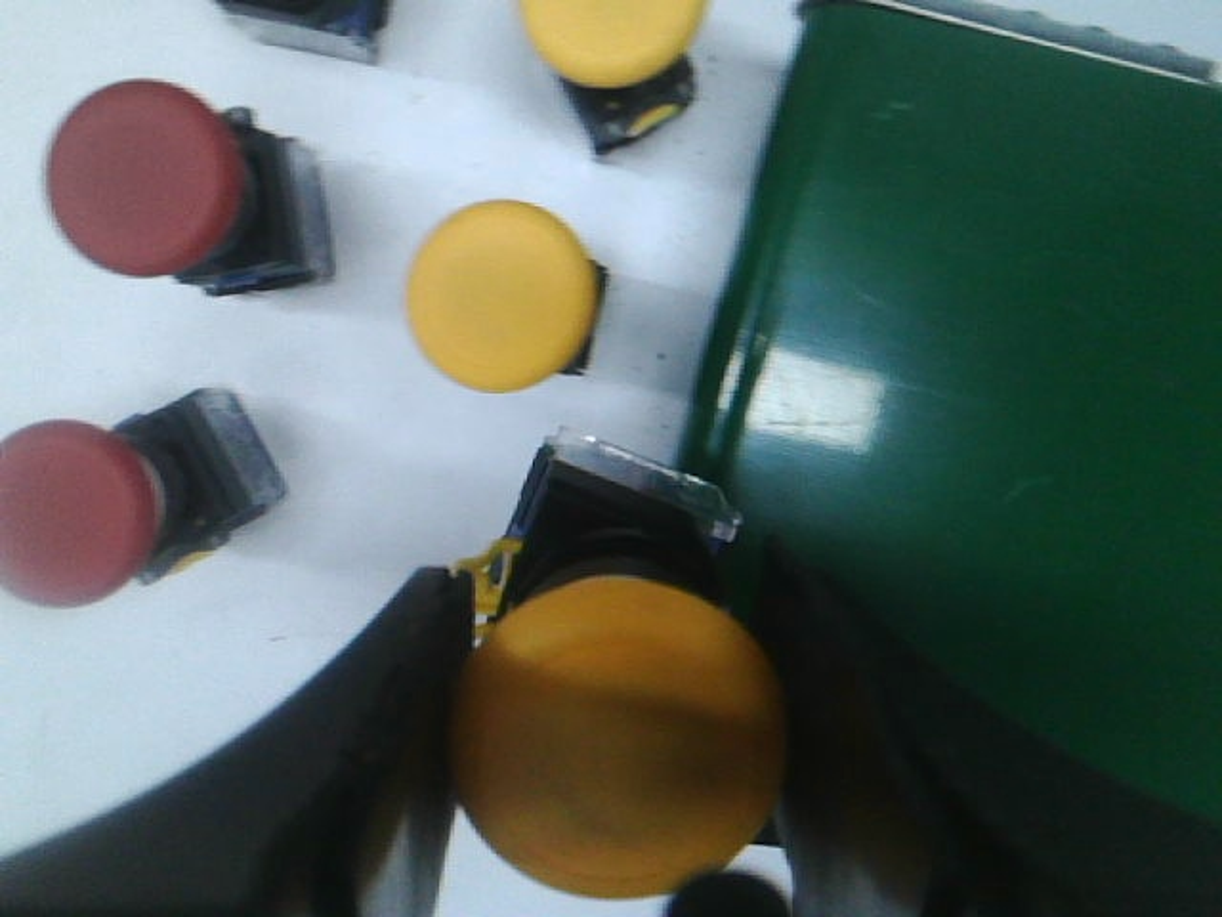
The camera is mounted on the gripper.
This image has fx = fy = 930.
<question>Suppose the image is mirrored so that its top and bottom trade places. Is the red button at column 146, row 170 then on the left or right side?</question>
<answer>left</answer>
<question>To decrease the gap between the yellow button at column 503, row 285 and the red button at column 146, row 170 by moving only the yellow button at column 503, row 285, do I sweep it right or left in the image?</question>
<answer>left</answer>
